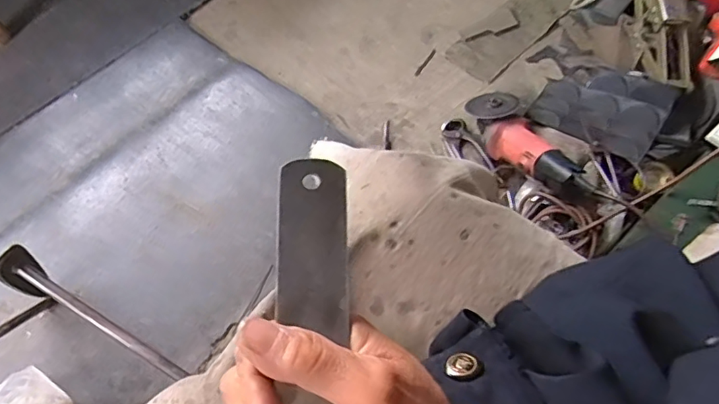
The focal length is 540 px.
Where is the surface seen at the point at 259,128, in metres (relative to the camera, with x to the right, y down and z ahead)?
(-0.187, -0.135, 0.979)

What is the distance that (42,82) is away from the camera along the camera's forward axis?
1.000 metres

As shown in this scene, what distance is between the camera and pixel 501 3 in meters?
1.058

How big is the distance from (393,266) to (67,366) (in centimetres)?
61.0

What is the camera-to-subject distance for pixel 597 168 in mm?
834

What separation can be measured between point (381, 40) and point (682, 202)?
2.000ft

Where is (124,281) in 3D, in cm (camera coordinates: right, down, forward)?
(-38.4, 13.0, 83.7)

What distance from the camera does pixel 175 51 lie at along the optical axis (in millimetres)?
1049

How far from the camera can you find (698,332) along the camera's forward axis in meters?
0.283

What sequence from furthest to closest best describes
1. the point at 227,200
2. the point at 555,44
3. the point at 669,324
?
the point at 555,44
the point at 227,200
the point at 669,324

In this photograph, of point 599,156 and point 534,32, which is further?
point 534,32

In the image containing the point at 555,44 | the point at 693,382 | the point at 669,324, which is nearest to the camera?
the point at 693,382

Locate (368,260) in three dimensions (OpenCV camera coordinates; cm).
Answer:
(0.6, 4.7, 43.1)

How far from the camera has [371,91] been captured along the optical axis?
3.389ft

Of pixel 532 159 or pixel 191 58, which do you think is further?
pixel 191 58

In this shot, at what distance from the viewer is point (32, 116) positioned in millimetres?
953

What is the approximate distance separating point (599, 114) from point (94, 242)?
847 millimetres

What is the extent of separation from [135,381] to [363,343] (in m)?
0.651

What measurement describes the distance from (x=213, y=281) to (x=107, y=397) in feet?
0.754

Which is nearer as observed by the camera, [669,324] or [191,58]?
[669,324]

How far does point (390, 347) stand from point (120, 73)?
0.972m

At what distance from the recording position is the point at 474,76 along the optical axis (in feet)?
3.378

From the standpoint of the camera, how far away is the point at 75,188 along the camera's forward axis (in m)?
0.916
